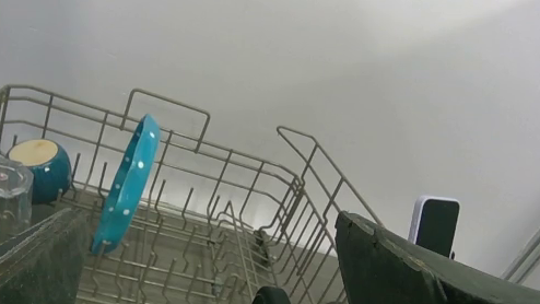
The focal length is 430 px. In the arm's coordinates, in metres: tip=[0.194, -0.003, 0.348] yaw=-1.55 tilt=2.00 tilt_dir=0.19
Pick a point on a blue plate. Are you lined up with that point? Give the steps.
Blue plate: at (125, 185)
Spot straight below the gripper: below the image
Gap right in the image ≈ -0.045 m
Gap up in the image ≈ 0.301 m
Image right, in the arm's axes = (cos(yaw), sin(yaw)) = (cos(-1.55), sin(-1.55)) = (0.021, -1.000)
Image up, in the arm's axes = (-sin(yaw), cos(yaw)) = (1.000, 0.021)
Move = gap right * image right + gap up * image up = -0.045 * (0.021, -1.000) + 0.301 * (1.000, 0.021) = (0.300, 0.051) m
Goal = tip + move = (0.194, -0.003) + (0.300, 0.051) = (0.494, 0.048) m
Distance to move = sqrt(0.300^2 + 0.051^2) = 0.304 m
Lined up (within 0.02 m)? 0.304 >= 0.02, so no
